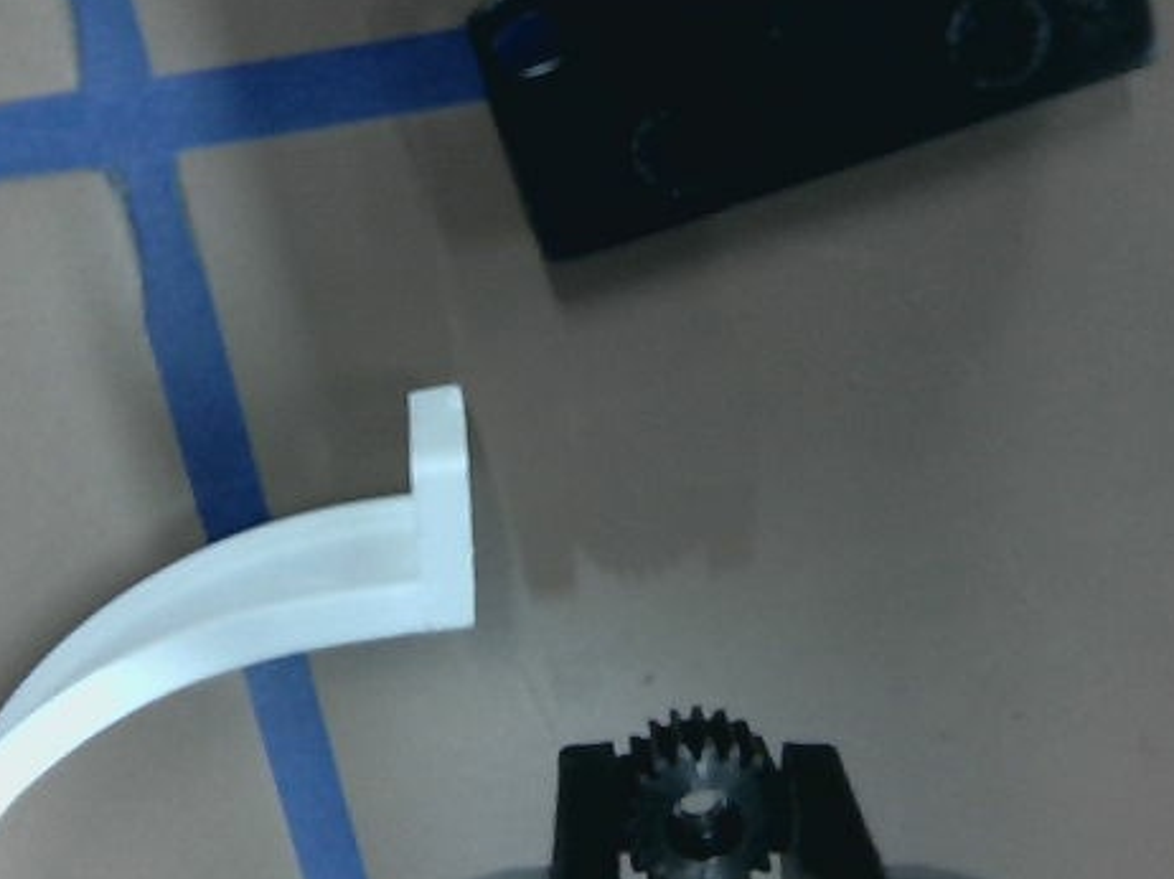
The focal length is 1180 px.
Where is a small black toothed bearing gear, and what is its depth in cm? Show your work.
Position in the image: (705, 824)
Edges: (632, 804), (777, 800)
Span in pixels = sqrt((777 - 632)^2 + (804 - 800)^2) = 145 px
True span: about 1.8 cm
Distance from the camera = focal length * true span / span in pixels = 1180 * 1.8 / 145 = 14.6 cm
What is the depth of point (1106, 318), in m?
0.181
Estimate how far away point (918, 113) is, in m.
0.157
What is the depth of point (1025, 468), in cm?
18.7
